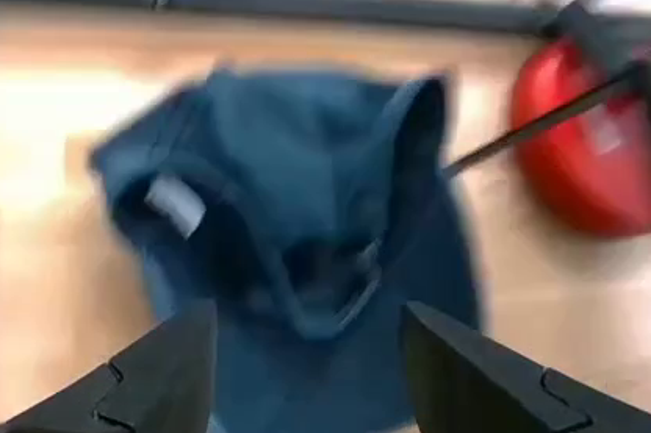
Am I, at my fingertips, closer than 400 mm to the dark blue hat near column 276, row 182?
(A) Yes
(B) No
A
